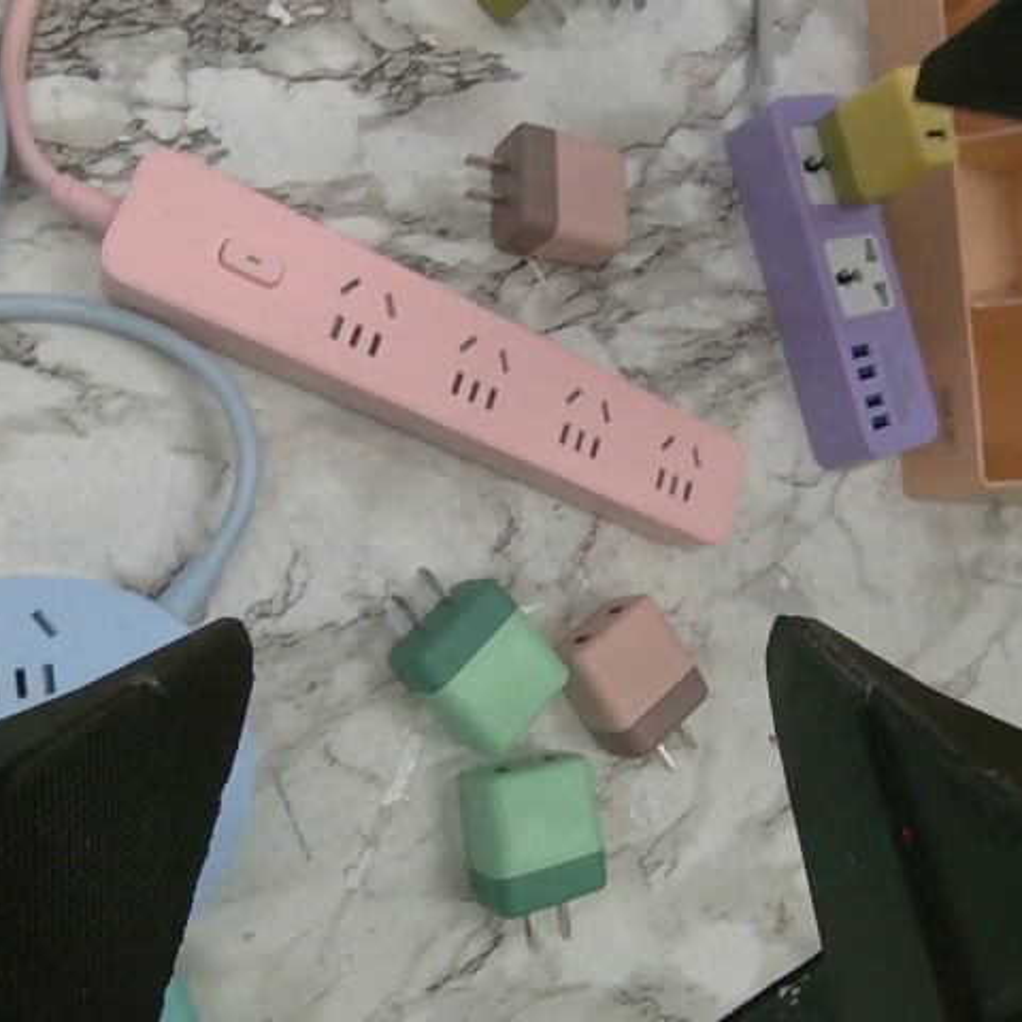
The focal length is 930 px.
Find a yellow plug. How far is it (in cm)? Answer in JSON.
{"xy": [886, 133], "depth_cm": 36.4}
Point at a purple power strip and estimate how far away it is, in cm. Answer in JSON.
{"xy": [818, 239], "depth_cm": 38.6}
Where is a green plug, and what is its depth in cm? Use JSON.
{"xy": [535, 842], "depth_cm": 29.7}
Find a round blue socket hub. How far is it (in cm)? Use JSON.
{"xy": [9, 639], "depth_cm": 23.1}
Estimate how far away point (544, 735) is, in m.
0.333
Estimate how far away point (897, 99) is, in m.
0.357
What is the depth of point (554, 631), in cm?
34.0
